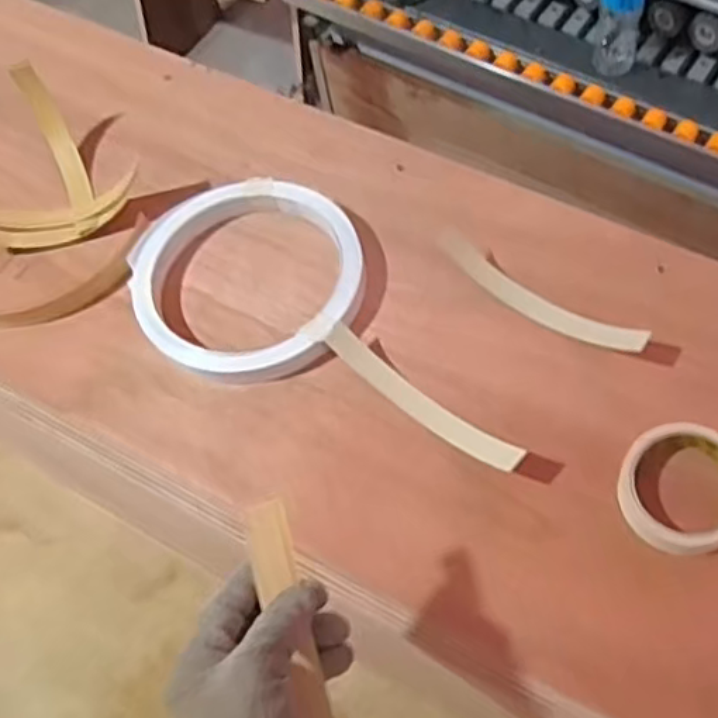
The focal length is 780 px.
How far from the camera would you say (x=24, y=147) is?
0.850 m

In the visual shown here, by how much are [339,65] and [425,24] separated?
26.5 centimetres

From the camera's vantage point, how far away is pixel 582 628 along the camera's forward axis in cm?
51.8

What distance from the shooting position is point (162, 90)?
2.839 feet

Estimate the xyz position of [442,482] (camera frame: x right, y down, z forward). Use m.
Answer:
(0.066, 0.096, 0.593)

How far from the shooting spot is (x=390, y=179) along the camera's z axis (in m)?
0.757

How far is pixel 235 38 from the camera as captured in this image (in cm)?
222.7

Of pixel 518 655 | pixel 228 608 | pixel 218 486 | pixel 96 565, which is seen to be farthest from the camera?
pixel 96 565

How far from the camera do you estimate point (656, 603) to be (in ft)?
1.713

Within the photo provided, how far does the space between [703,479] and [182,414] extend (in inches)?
16.59

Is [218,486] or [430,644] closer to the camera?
[430,644]

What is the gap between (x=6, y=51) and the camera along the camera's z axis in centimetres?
93.3

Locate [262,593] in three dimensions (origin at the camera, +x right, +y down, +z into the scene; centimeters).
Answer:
(-5.3, 13.6, 45.6)

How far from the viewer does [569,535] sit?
0.556 meters

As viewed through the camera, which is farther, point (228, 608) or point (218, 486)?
point (218, 486)

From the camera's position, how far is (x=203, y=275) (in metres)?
0.736

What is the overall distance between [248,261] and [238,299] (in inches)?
1.52

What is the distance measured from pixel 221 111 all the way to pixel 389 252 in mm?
250

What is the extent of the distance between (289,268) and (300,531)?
246 mm

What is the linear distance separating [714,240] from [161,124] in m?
0.845

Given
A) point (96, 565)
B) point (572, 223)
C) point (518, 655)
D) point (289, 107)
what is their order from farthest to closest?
point (96, 565)
point (289, 107)
point (572, 223)
point (518, 655)

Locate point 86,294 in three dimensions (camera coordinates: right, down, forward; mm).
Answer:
(-239, -55, 755)

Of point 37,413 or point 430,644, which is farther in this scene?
point 37,413
